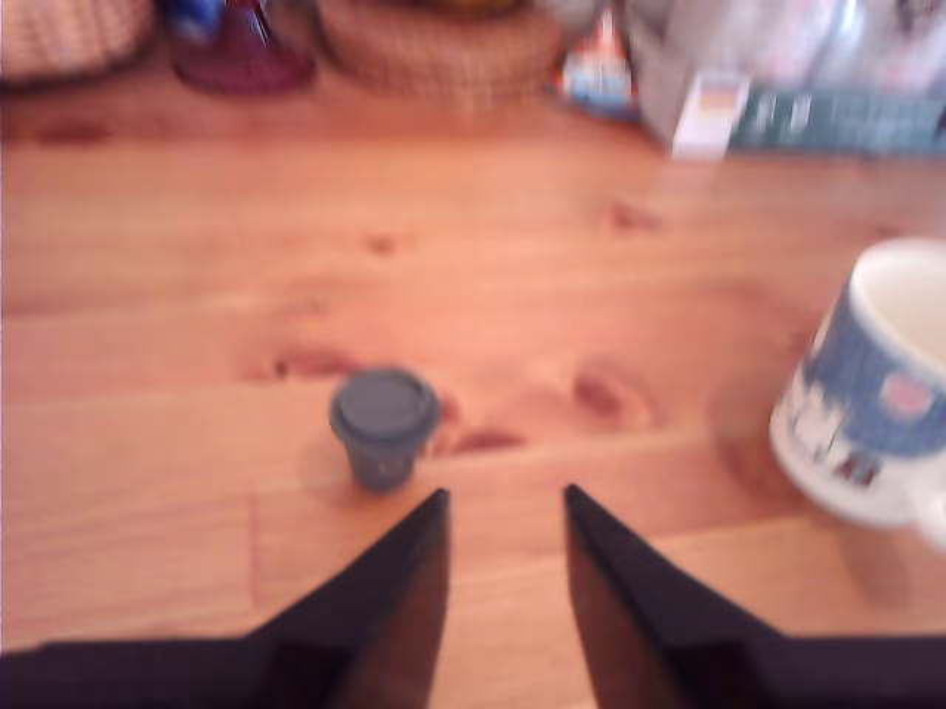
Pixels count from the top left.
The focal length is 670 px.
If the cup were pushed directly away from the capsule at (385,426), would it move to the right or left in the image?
right
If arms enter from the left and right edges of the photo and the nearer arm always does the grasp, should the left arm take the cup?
no
